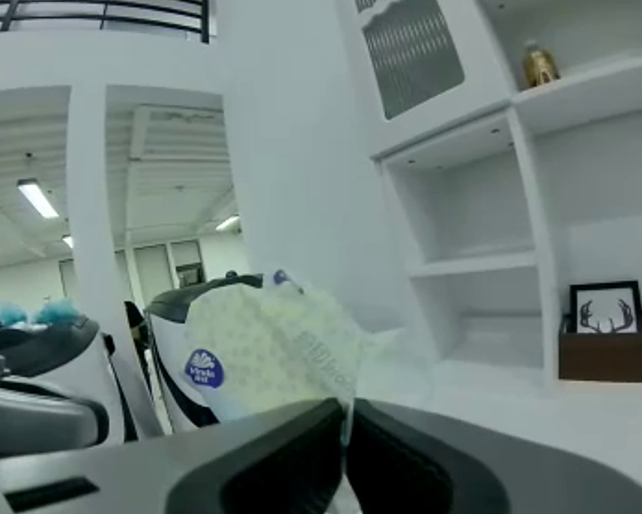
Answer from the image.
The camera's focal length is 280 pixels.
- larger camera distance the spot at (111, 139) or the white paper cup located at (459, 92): No white paper cup in view
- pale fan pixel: No pale fan in this image
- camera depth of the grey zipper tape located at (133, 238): No grey zipper tape in view
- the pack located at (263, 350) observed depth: 133 millimetres
